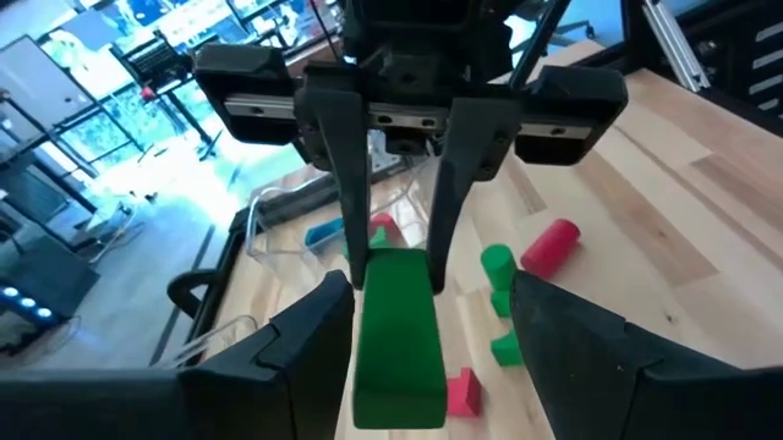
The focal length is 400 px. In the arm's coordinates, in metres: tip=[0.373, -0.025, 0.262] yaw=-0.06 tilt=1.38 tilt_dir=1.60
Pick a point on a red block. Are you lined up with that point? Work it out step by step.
Red block: pixel (545, 256)
Spot straight below the gripper: (448, 323)
Gap right in the picture ≈ 0.056 m
Gap up in the picture ≈ 0.229 m
Picture right, in the arm's axes = (cos(yaw), sin(yaw)) = (cos(-0.06), sin(-0.06)) = (0.998, -0.060)
Picture up, in the arm's axes = (-sin(yaw), cos(yaw)) = (0.060, 0.998)
Move = gap right * picture right + gap up * picture up = 0.056 * (0.998, -0.060) + 0.229 * (0.060, 0.998) = (0.070, 0.225) m
Goal = tip + move = (0.373, -0.025) + (0.070, 0.225) = (0.443, 0.200) m
Length of the move = sqrt(0.070^2 + 0.225^2) = 0.236 m
Lined up (within 0.02 m)? 0.236 >= 0.02, so no
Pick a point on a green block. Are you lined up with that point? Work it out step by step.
Green block: pixel (400, 372)
Spot straight below the gripper: (448, 323)
Gap right in the picture ≈ -0.013 m
Gap up in the picture ≈ -0.017 m
Picture right, in the arm's axes = (cos(yaw), sin(yaw)) = (cos(-0.06), sin(-0.06)) = (0.998, -0.060)
Picture up, in the arm's axes = (-sin(yaw), cos(yaw)) = (0.060, 0.998)
Move = gap right * picture right + gap up * picture up = -0.013 * (0.998, -0.060) + (-0.017) * (0.060, 0.998) = (-0.014, -0.016) m
Goal = tip + move = (0.373, -0.025) + (-0.014, -0.016) = (0.359, -0.041) m
Length of the move = sqrt((-0.014)^2 + (-0.016)^2) = 0.021 m
Lined up (within 0.02 m)? 0.021 >= 0.02, so no
